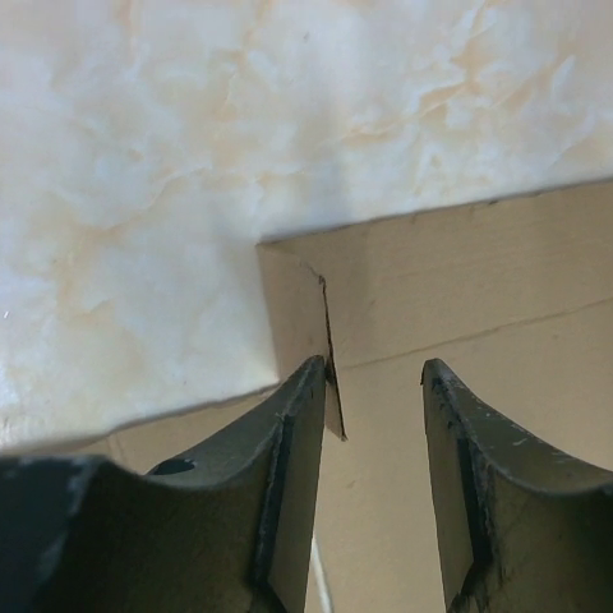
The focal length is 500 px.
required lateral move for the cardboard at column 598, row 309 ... Right
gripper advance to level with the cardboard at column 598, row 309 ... 8.0 centimetres
